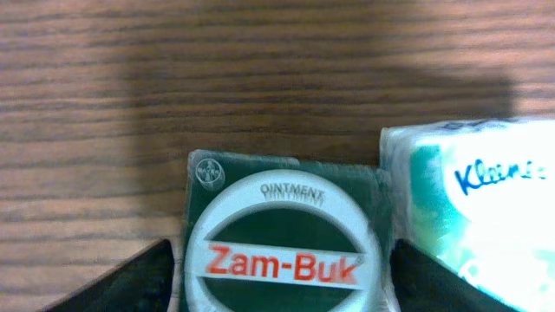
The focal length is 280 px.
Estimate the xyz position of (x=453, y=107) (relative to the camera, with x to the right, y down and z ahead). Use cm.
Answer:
(6.6, -1.9, 10.6)

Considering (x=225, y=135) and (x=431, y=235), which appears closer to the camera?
(x=431, y=235)

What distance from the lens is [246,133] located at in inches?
4.15

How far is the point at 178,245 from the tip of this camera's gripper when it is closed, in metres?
0.044

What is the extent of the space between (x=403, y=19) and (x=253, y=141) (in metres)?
0.069

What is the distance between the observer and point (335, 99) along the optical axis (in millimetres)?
104

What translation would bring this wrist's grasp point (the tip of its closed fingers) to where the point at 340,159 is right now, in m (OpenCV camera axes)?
(0.025, -0.033, 0.013)

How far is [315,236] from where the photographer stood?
0.267 ft

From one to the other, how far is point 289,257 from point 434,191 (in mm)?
45

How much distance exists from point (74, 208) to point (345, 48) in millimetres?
120

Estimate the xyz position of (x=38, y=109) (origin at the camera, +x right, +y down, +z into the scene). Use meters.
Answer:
(-0.087, -0.017, 0.101)

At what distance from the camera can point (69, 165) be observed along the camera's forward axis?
0.105 m

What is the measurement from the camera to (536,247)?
0.078 m

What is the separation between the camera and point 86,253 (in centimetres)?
11.2

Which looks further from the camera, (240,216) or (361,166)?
(361,166)

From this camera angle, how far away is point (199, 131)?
0.105 m

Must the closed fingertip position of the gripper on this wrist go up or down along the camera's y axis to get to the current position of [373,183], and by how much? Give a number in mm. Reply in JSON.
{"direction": "up", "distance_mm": 26}

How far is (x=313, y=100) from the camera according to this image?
10.4 cm

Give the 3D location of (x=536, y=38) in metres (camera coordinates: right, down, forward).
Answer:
(0.094, -0.043, 0.102)

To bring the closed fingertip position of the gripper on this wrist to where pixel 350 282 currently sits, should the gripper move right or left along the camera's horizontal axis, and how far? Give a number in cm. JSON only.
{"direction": "right", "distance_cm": 2.2}

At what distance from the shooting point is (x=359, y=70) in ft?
0.336

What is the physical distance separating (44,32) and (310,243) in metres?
0.114

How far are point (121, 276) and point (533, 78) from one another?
15.3 cm

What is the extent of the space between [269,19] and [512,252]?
104 millimetres

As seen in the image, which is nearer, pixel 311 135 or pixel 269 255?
pixel 269 255
